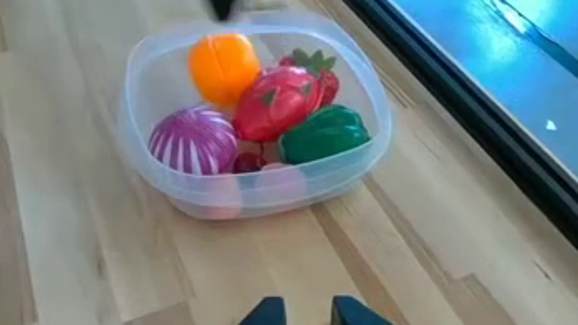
Width-wise, the red fruit at (280,98) comes in at 3.9 cm.
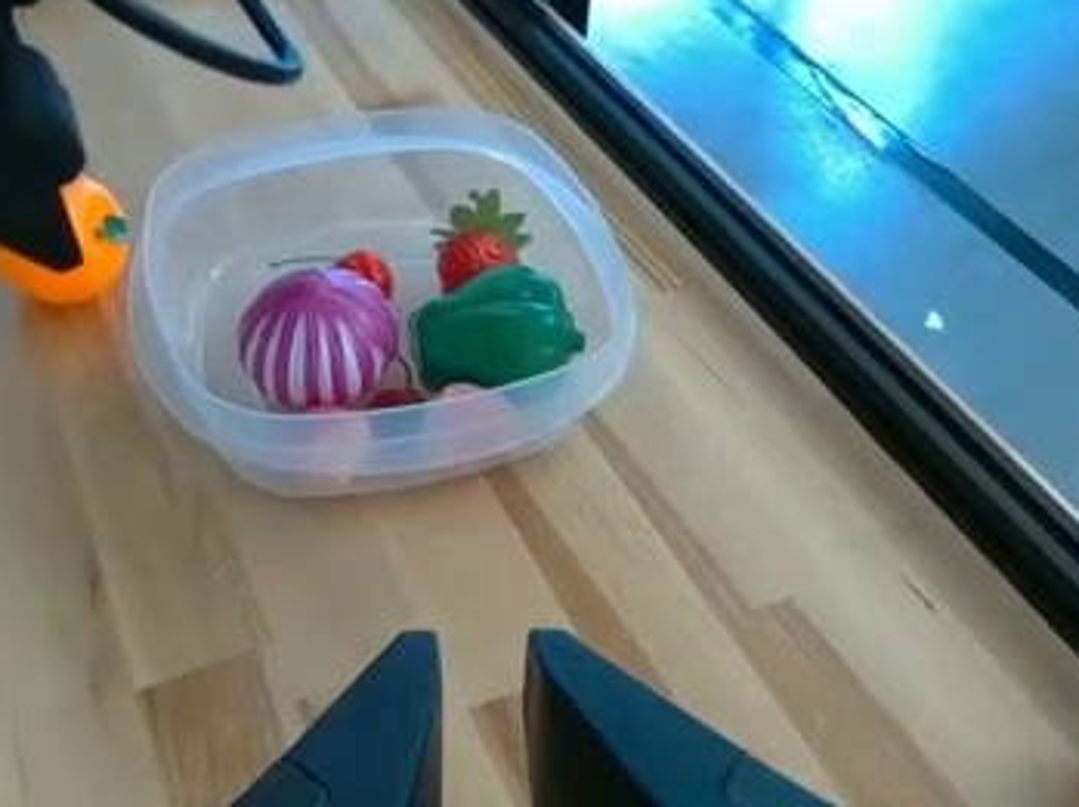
Width-wise, the green pepper at (493,332) comes in at 5.5 cm.
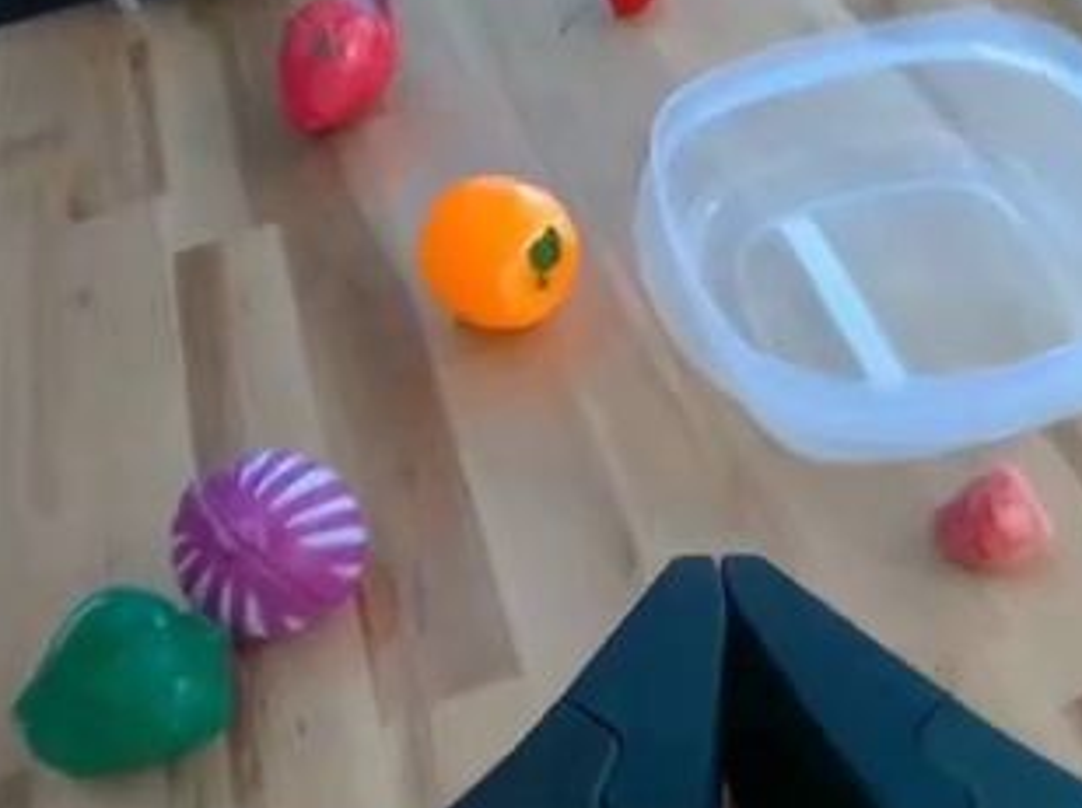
Width-wise, the small pink wrinkled fruit at (992,526) comes in at 3.1 cm.
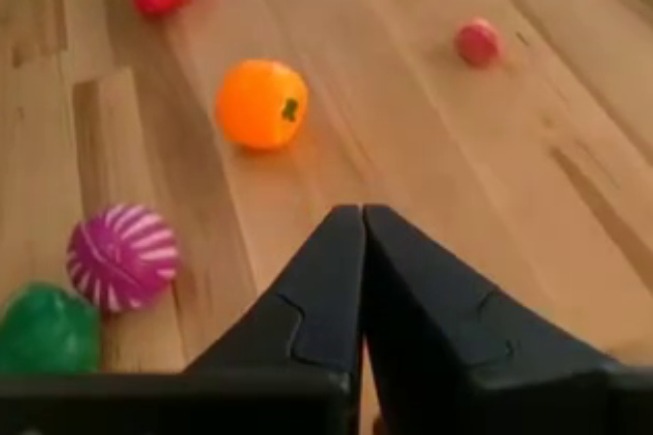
Width-wise, the orange at (264,92) comes in at 5.4 cm.
